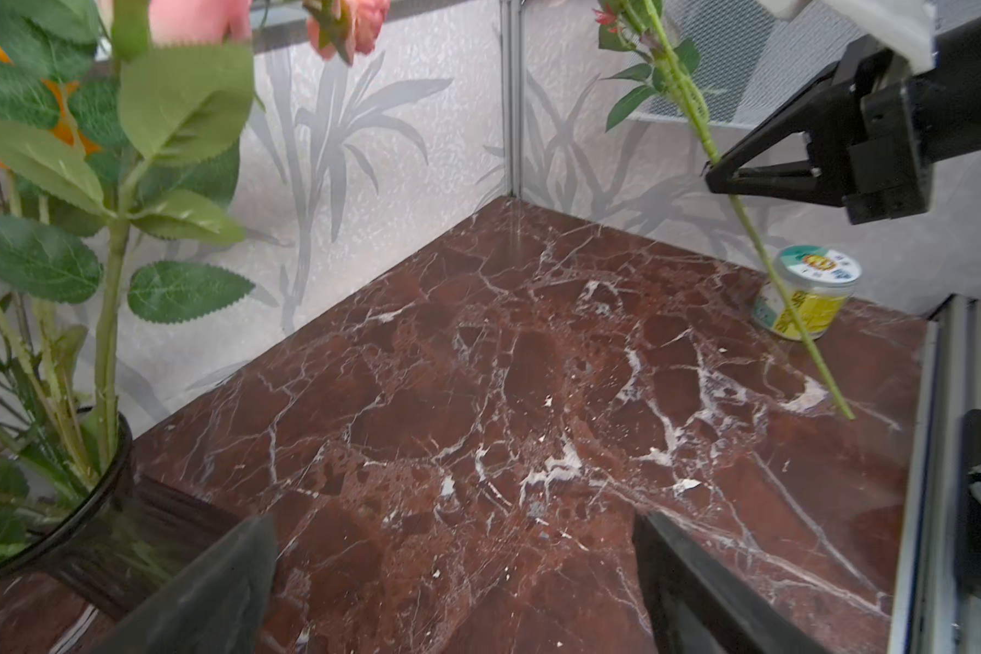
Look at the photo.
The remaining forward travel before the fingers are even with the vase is 3.9 in.
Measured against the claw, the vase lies left.
